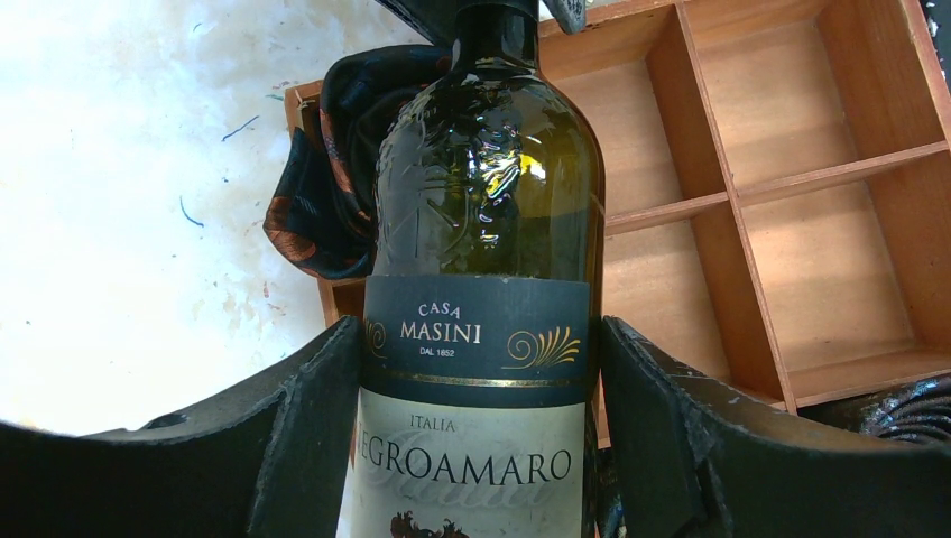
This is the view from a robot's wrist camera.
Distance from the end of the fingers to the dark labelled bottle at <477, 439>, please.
About 4.1 cm
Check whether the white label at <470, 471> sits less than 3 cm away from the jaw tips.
No
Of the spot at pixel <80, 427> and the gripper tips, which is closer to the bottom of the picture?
The spot at pixel <80, 427>
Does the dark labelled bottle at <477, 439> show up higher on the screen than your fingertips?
No
